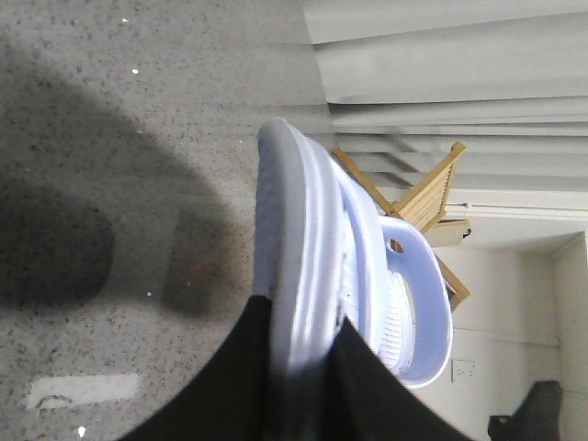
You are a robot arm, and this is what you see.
Which is further into the scene, the spot at pixel column 238, row 301 or the spot at pixel column 322, row 58? Answer: The spot at pixel column 322, row 58
Does the gap between the lens and the spot at pixel column 117, row 290 exceed 0.39 m? Yes or no? Answer: No
Tell me the distance from the viewpoint to the spot at pixel column 68, row 349. I need it in meters. Round it. Answer: 0.22 m
From the camera's point of view, is the spot at pixel column 346, row 114 or the spot at pixel column 419, row 324 farther away? Answer: The spot at pixel column 346, row 114
Where along the depth axis is the spot at pixel column 404, row 300, counting from the camera, in meters? Round it. Answer: 0.25 m
How far is the spot at pixel column 117, row 290 located from the spot at pixel column 322, row 58, in meters? Round it. Answer: 0.65 m
